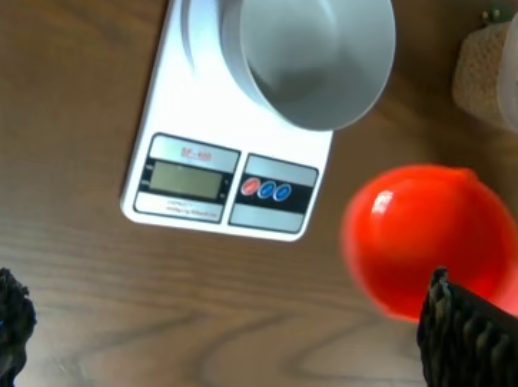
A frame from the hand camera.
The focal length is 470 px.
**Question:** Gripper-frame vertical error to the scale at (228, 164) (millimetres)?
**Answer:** 88 millimetres down

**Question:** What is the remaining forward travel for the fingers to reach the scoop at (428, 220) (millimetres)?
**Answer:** ~86 millimetres

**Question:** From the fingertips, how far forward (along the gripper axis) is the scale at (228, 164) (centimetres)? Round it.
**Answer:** ~22 centimetres

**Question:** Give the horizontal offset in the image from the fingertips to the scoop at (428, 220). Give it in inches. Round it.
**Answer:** 3 inches to the right

